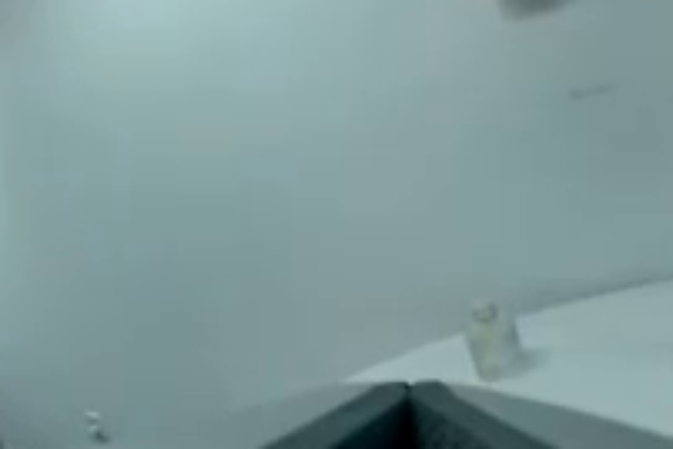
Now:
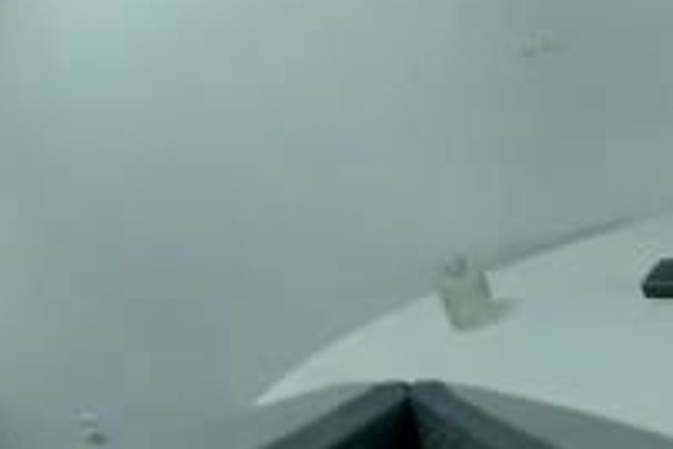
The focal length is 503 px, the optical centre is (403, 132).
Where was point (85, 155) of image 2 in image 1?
[117, 156]
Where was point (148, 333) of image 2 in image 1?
[163, 339]
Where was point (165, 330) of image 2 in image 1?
[180, 338]
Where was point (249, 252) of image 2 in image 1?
[273, 271]
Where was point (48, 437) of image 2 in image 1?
[53, 432]
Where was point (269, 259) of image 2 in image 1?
[292, 280]
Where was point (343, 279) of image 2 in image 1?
[366, 308]
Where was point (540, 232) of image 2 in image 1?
[575, 280]
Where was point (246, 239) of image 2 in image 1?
[271, 257]
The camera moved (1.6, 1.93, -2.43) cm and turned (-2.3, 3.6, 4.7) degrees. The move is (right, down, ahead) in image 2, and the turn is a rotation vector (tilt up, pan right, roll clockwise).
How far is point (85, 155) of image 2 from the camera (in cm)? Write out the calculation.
In image 1: (117, 156)
Lens distortion: too large to triangulate
Depth ~ 128.3 cm
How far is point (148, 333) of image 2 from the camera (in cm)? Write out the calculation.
In image 1: (163, 339)
Lens distortion: too large to triangulate
Depth ~ 129.5 cm
